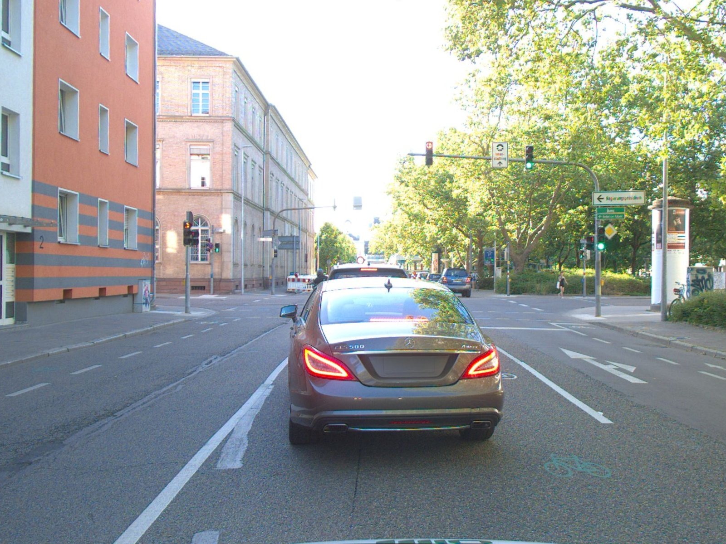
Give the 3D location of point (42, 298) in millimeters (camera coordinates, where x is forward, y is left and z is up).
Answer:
(18605, 7948, -638)

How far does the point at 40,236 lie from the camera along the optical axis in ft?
60.4

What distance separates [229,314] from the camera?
87.2 feet

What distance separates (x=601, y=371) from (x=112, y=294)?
54.6ft

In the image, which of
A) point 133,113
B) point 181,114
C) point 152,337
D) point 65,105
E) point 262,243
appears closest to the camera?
point 152,337

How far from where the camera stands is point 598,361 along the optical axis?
12923mm

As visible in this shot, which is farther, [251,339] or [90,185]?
[90,185]

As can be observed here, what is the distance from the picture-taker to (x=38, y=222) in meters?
18.4

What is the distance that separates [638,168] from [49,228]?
1782 inches

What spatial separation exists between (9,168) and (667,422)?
1578cm

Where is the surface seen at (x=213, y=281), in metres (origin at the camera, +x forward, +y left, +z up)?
(44.26, 8.96, -0.53)

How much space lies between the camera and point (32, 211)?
1812 cm

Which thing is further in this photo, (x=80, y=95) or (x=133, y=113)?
(x=133, y=113)

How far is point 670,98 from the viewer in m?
20.3

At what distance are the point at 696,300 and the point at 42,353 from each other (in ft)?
55.1

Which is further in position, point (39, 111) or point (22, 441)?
point (39, 111)

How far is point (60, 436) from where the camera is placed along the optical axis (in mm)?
7171

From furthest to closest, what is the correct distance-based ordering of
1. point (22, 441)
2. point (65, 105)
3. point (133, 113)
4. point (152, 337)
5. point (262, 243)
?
point (262, 243) > point (133, 113) > point (65, 105) > point (152, 337) > point (22, 441)

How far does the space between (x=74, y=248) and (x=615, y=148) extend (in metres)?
36.1

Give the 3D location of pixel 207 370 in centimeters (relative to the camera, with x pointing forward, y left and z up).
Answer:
(1168, 245, -148)

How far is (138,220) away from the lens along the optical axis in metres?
25.9

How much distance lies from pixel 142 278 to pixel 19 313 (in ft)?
26.5

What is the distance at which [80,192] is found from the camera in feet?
68.3
